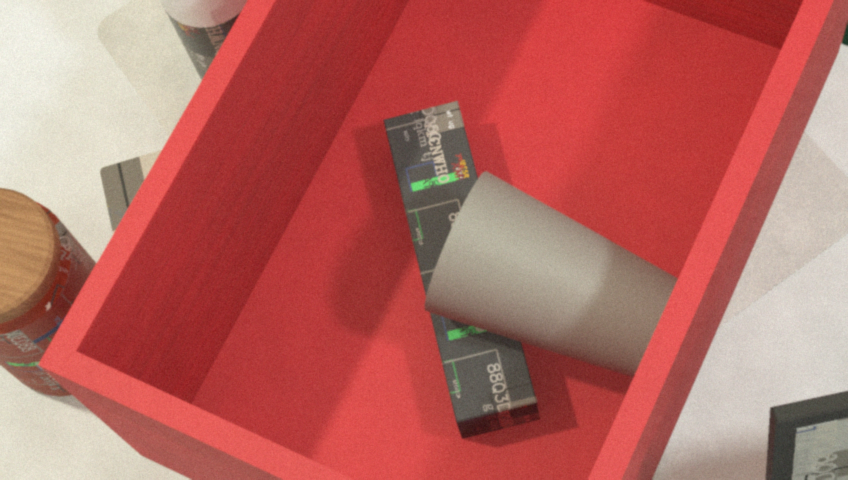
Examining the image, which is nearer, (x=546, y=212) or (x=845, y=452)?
(x=845, y=452)

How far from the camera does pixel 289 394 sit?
0.874 m

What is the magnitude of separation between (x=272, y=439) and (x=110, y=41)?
27.9 cm

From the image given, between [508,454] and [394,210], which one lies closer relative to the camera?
[508,454]

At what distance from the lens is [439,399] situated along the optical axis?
2.834 ft

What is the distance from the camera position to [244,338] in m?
0.889

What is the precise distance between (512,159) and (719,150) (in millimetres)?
118

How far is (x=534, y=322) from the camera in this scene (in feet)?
2.571

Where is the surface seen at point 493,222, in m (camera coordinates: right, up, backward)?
(0.034, 0.009, -0.780)

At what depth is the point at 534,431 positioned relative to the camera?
851 mm

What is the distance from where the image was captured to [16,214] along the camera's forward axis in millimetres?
787

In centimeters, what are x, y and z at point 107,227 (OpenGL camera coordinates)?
(-18.6, 0.7, -92.9)

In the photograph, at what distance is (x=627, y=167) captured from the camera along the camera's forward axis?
0.902 m

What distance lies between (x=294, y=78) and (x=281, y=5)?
0.199ft

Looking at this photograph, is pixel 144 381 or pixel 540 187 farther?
pixel 540 187

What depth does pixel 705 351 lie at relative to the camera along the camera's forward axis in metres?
0.842

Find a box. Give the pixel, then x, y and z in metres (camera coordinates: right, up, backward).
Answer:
[431,211], at (0.004, 0.016, -0.867)

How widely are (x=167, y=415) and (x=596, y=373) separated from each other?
0.261 metres
